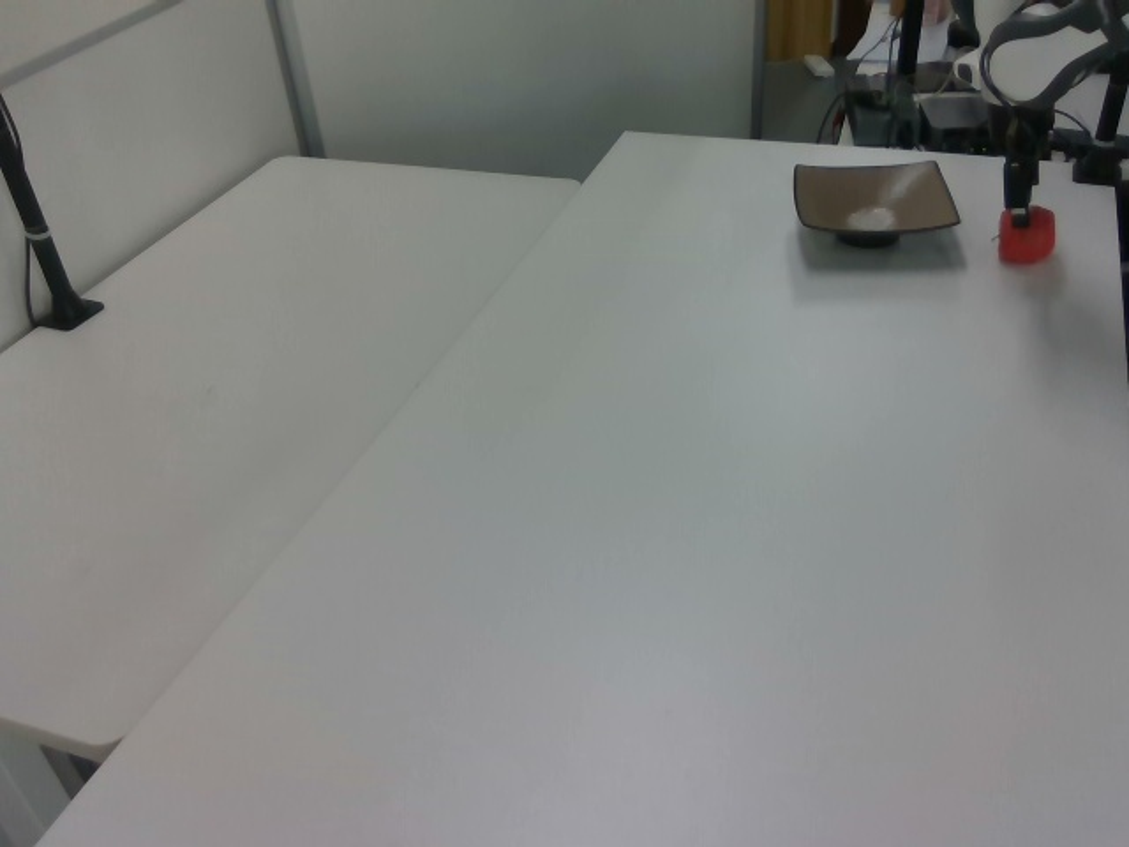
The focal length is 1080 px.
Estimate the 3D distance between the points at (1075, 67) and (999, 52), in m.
0.080
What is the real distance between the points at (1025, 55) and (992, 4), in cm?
12.7
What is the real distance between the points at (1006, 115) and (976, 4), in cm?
13.9
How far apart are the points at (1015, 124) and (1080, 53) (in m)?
0.221
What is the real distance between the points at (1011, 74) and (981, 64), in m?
0.154
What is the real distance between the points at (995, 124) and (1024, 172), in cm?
6.9
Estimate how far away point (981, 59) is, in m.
1.256
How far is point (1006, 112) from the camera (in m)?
1.281
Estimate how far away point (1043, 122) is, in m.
1.282
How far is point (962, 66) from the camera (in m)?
1.316
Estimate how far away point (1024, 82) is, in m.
1.116
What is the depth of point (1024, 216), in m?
1.344
